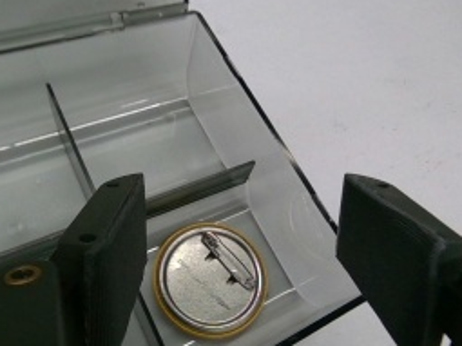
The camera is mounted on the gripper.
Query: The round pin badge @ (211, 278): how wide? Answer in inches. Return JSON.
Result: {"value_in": 1.7}
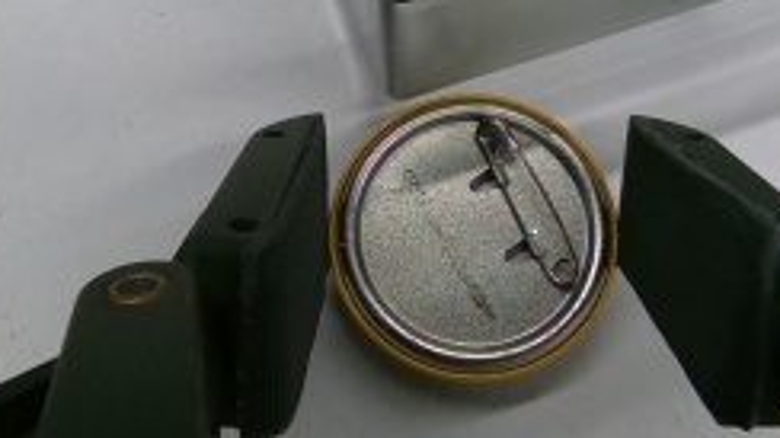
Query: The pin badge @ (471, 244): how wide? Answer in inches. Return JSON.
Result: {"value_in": 1.6}
